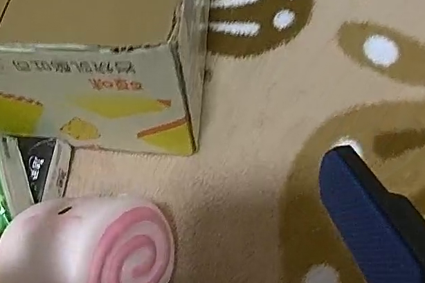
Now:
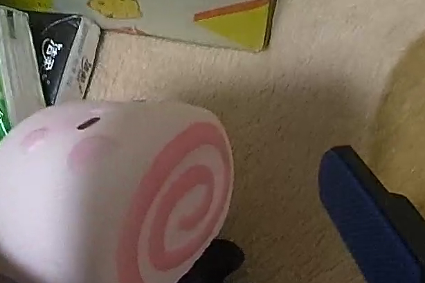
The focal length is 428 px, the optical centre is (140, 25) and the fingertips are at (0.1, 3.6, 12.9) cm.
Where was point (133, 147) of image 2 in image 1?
[93, 221]
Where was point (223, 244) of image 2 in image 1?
out of view
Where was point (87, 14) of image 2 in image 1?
[60, 137]
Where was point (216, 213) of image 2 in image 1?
[162, 268]
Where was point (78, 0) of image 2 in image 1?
[53, 127]
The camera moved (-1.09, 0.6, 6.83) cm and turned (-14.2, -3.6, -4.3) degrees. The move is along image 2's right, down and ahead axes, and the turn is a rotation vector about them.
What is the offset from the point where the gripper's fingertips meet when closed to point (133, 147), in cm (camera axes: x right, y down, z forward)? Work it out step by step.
In image 1: (93, 221)
Lens distortion: too large to triangulate
Estimated depth ~ 10.3 cm
Right of the camera = (x - centre x) * depth / focal length = (133 - 140) * 10.3 / 428 = -0.2 cm
Down from the camera = (y - centre y) * depth / focal length = (147 - 25) * 10.3 / 428 = 2.9 cm
Offset = (right, down, depth) - fingertips = (-0.2, 2.9, 10.3) - (0.1, 3.6, 12.9) = (-0.3, -0.7, -2.6) cm
Would the fingertips close on that exact spot? maybe
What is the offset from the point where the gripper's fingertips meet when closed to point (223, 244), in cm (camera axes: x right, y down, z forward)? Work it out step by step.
In image 1: out of view, so can't triangulate
Estimated depth ~ 13.7 cm
Right of the camera ~ 3.0 cm
Down from the camera ~ 7.8 cm
Offset = (right, down, depth) - fingertips = (3.0, 7.8, 13.7) - (0.1, 3.6, 12.9) = (2.9, 4.2, 0.8) cm
Would the fingertips close on that exact spot? no
